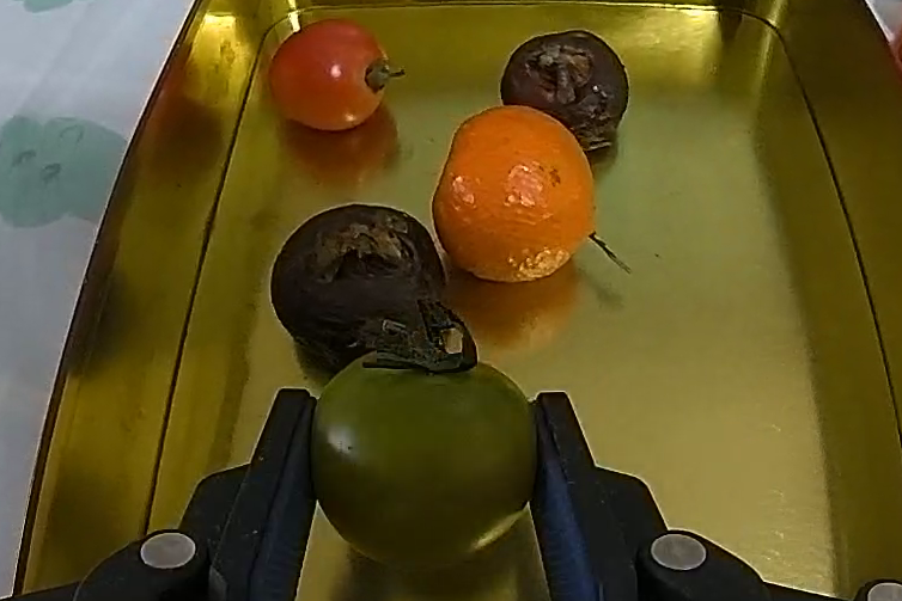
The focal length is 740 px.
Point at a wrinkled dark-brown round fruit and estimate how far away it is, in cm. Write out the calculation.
Location: (355, 274)
Opposite edges: (270, 291), (445, 287)
Apparent span = sqrt((445 - 270)^2 + (291 - 287)^2) = 175 px
Real span ≈ 3.8 cm
Depth = focal length * real span / apparent span = 740 * 3.8 / 175 = 16.1 cm
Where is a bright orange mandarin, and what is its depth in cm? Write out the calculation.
Location: (513, 194)
Opposite edges: (513, 105), (513, 283)
Apparent span = 283 - 105 = 178 px
Real span ≈ 3.9 cm
Depth = focal length * real span / apparent span = 740 * 3.9 / 178 = 16.2 cm
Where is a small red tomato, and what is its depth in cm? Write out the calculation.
Location: (330, 74)
Opposite edges: (305, 127), (352, 20)
Apparent span = sqrt((352 - 305)^2 + (127 - 20)^2) = 117 px
Real span ≈ 3.2 cm
Depth = focal length * real span / apparent span = 740 * 3.2 / 117 = 20.2 cm
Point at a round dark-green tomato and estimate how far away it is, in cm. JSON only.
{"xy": [421, 462], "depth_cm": 10.1}
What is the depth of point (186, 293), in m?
0.175
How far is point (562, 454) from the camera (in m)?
0.100
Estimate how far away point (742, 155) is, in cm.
19.5
